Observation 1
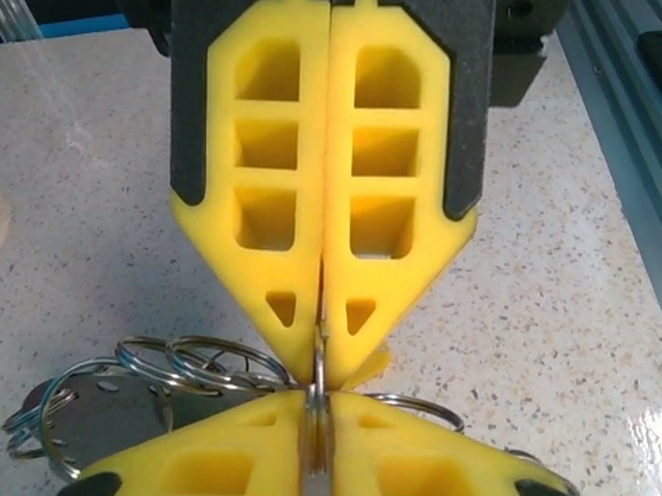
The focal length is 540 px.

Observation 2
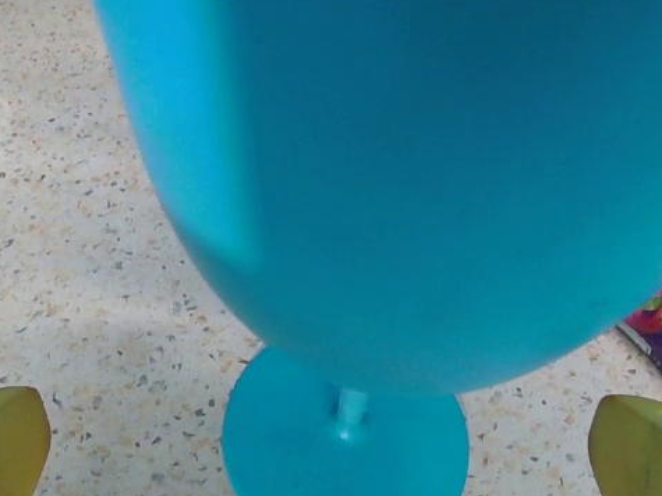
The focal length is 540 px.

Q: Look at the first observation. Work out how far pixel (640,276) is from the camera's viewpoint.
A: It's roughly 30.2 cm from the lens.
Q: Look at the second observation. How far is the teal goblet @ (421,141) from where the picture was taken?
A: Somewhere near 4.1 cm.
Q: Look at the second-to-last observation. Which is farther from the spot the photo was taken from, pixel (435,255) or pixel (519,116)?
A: Probably pixel (519,116).
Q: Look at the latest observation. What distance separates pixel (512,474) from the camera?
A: Pixel (512,474) sits about 16.6 cm away.
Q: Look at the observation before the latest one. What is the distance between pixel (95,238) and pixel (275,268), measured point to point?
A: Close to 34.7 cm.
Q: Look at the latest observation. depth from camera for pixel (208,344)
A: It's about 18.6 cm away.
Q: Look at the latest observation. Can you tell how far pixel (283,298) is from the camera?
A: Its depth is about 6.1 cm.
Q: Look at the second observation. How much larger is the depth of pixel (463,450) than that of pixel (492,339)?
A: By about 10.5 cm.
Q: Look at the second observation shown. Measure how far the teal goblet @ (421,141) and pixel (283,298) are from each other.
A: Roughly 2.7 cm.
